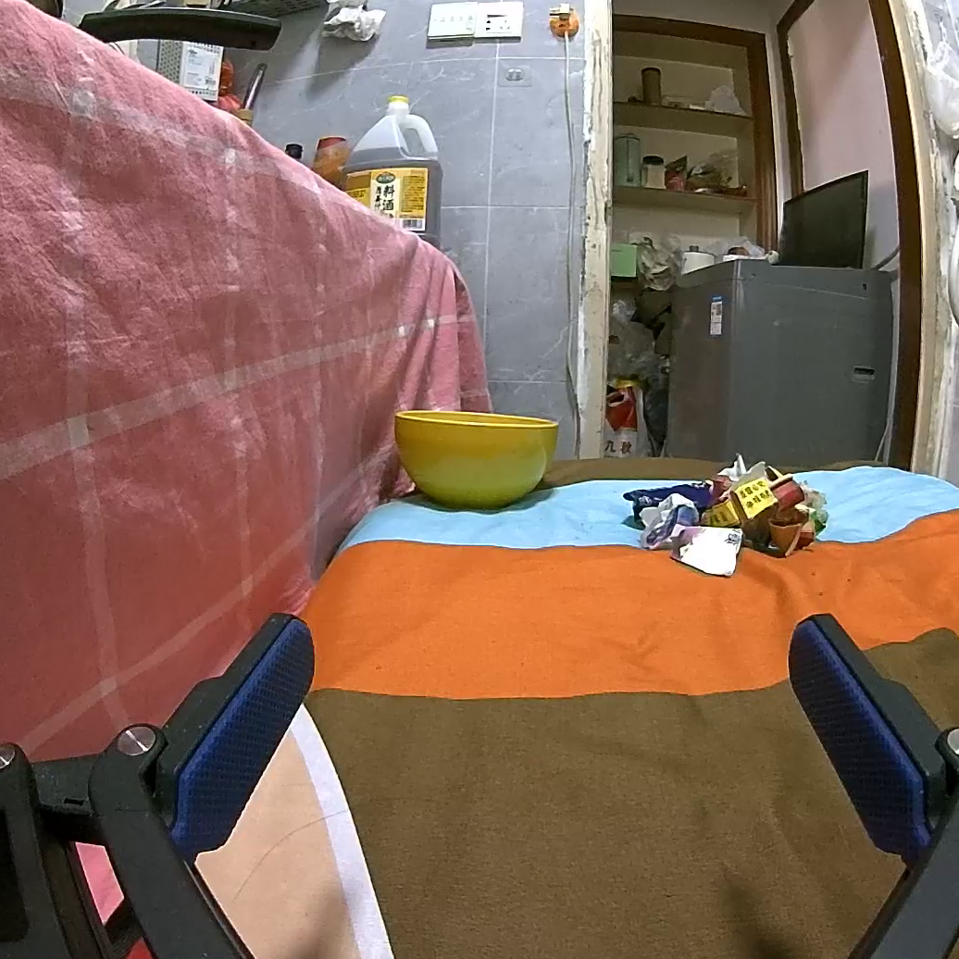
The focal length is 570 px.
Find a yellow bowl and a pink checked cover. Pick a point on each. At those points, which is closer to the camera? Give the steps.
Yellow bowl: at (467, 460), depth ≈ 42.3 cm
Pink checked cover: at (113, 360), depth ≈ 14.7 cm
Depths: 14.7 < 42.3
Closer to the camera: pink checked cover
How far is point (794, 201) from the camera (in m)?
1.618
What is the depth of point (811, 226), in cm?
151.6
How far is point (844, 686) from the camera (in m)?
0.084
